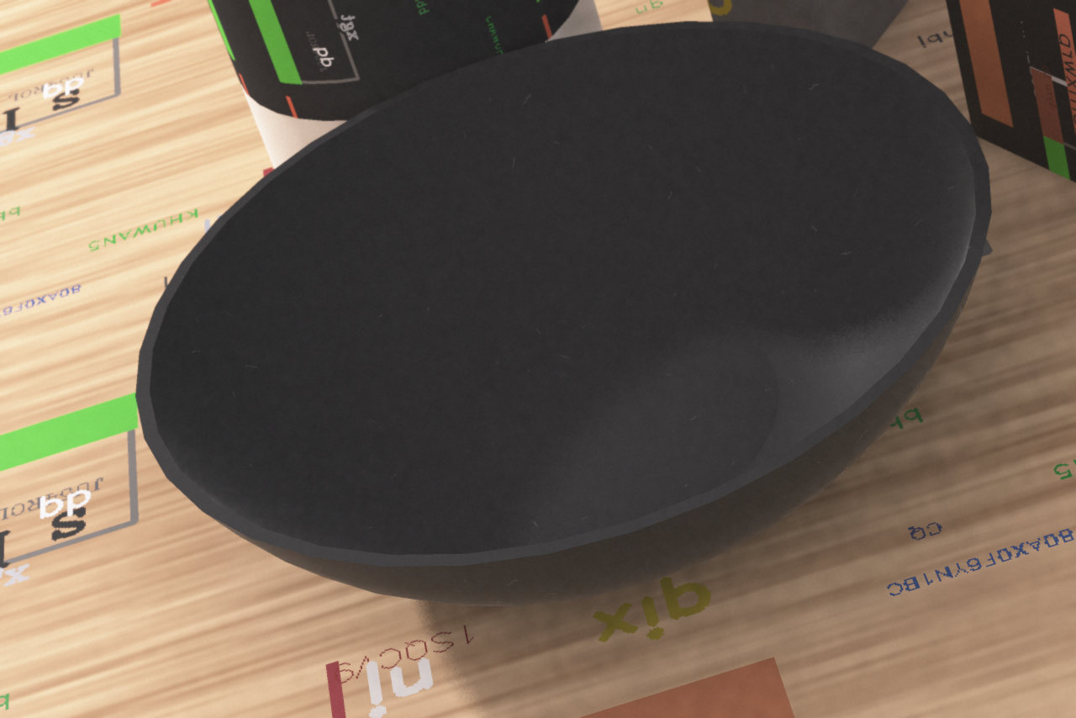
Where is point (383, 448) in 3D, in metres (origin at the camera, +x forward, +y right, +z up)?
(0.560, -0.033, -0.019)

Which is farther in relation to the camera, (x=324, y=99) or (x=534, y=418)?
(x=324, y=99)

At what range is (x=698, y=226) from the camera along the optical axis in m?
0.582

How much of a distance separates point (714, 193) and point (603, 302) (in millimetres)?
35

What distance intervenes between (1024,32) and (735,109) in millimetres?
65

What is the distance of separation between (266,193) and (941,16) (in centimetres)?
18.1

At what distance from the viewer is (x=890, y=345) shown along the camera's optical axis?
0.525 m

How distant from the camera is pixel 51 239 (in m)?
0.679

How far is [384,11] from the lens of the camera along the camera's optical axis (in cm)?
58.5

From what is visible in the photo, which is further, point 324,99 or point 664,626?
point 324,99

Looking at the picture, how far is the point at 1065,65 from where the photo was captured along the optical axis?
0.555 metres

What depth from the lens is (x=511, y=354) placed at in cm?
57.7

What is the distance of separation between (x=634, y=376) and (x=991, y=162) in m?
0.101

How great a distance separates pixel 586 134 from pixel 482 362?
0.059m

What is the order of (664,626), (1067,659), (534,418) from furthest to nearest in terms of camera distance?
(534,418), (664,626), (1067,659)

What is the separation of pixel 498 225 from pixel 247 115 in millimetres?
134

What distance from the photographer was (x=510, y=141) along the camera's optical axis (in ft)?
1.952

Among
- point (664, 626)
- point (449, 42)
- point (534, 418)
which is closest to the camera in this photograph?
point (664, 626)

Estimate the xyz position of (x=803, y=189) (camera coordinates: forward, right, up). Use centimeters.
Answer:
(56.8, 5.7, 3.7)

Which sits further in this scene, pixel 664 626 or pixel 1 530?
pixel 1 530

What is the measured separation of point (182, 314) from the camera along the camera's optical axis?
552 mm

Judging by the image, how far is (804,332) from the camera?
553 millimetres

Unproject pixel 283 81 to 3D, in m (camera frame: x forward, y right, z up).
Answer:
(0.605, -0.059, 0.064)
